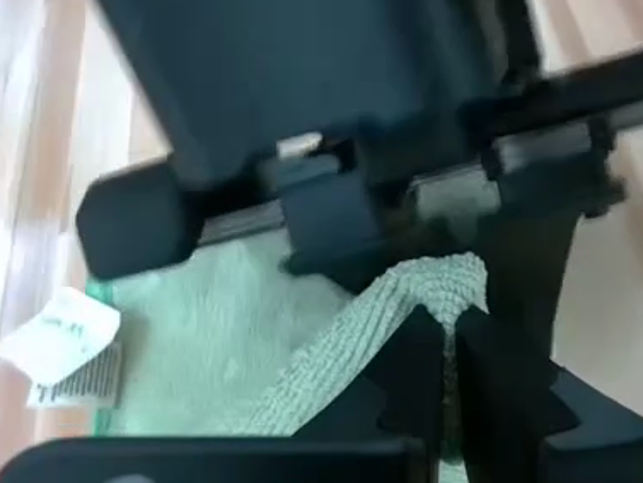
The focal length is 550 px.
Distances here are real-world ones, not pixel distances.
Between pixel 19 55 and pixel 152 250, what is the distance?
1.063 feet

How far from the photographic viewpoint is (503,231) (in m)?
0.112

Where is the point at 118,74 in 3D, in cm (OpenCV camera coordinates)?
(-11.5, -9.6, 32.9)

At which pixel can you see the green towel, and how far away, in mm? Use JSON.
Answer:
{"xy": [428, 285], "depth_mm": 104}

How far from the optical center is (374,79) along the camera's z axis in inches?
3.18

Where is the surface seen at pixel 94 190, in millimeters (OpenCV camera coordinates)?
(-57, -13, 149)

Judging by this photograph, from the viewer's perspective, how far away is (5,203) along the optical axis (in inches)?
13.13

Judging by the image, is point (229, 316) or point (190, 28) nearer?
point (190, 28)

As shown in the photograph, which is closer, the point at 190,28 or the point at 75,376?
the point at 190,28

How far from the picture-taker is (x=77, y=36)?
0.366m

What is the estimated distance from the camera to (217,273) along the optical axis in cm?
23.5

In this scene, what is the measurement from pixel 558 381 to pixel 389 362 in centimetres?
2.3

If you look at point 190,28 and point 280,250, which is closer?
point 190,28

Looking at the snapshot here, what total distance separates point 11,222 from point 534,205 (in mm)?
303

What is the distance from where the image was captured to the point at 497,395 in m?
0.070

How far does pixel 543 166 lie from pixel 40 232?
27.6cm

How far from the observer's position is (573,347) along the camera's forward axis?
162 millimetres

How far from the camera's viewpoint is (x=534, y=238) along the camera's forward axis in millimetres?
112
